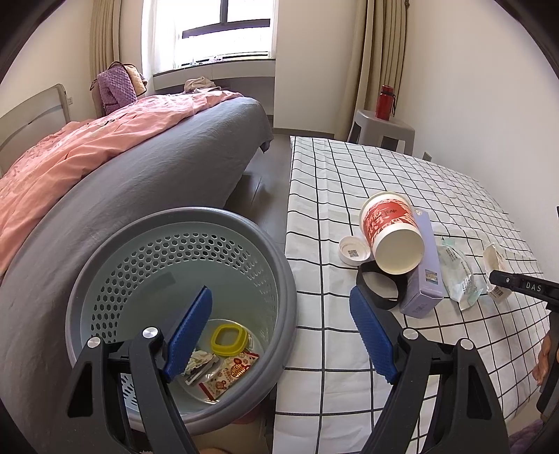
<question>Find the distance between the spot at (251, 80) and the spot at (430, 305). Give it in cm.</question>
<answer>240.9 cm</answer>
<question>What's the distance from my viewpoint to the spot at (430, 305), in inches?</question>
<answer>6.5 in</answer>
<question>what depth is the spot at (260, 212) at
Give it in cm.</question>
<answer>107.7 cm</answer>
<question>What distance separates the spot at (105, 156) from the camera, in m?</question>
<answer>0.341 m</answer>
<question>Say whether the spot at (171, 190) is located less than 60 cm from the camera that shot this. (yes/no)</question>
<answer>Yes</answer>
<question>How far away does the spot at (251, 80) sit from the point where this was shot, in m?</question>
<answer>1.791 m</answer>
